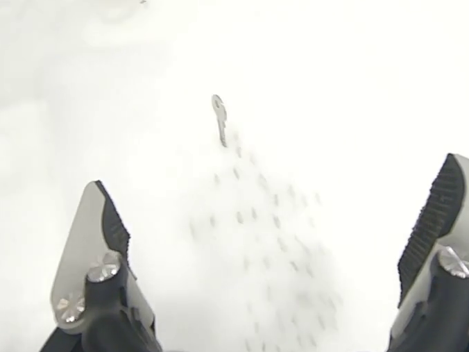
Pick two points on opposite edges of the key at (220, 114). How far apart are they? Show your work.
Physical size ~ 4.0 cm
Edges: (216, 94), (228, 145)
Size in the image = sqrt((228 - 216)**2 + (145 - 94)**2) = 52 px
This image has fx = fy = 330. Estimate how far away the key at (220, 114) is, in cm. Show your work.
Distance from the camera = focal length * physical size / size in the image = 330 * 4.0 / 52 = 25.4 cm
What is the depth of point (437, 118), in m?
0.28
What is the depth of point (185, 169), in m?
0.23
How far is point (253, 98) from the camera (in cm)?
25.6
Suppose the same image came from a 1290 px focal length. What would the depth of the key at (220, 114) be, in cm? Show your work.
Distance from the camera = focal length * physical size / size in the image = 1290 * 4.0 / 52 = 99.2 cm
